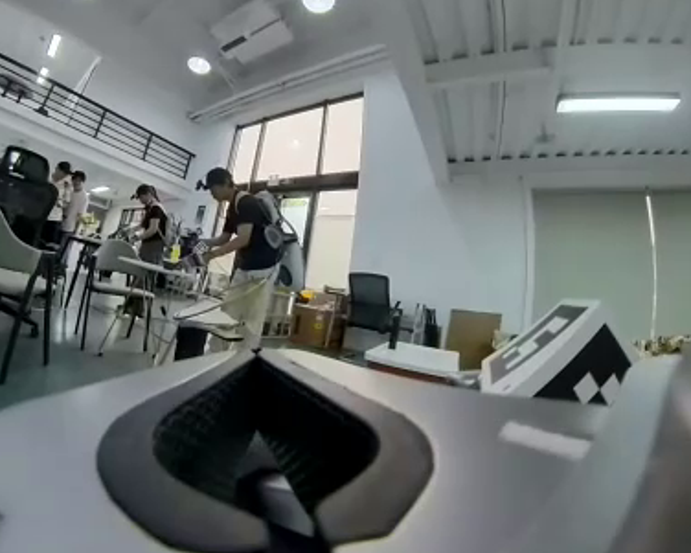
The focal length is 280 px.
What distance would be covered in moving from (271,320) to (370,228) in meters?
1.925

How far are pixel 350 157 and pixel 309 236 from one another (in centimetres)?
159.3

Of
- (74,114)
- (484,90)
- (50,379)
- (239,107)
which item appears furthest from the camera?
(239,107)

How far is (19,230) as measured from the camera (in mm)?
824

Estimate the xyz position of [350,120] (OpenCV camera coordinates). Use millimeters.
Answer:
(223, -2884, 4785)

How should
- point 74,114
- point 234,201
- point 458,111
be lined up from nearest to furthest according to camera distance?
point 234,201
point 458,111
point 74,114

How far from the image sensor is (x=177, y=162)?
546.4 cm

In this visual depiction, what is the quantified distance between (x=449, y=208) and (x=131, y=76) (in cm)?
700.7

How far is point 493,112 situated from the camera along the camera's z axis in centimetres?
253.7

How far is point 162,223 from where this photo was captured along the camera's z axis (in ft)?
8.217

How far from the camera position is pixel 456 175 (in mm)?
3764

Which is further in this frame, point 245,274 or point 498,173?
point 498,173

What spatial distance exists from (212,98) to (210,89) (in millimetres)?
360

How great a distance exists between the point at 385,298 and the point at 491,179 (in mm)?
2219

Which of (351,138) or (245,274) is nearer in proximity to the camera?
(245,274)

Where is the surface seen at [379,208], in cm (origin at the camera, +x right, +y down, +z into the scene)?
(52.2, -97.5, 410.9)

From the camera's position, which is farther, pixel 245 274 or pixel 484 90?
pixel 484 90

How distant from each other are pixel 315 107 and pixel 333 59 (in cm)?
123.8

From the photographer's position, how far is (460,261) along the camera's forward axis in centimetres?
370.4

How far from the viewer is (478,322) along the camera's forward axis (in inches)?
138.97

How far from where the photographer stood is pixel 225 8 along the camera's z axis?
3.362m

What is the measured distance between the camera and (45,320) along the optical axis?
2.795ft

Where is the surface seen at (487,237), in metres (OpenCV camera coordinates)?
(1.835, -0.428, 3.606)
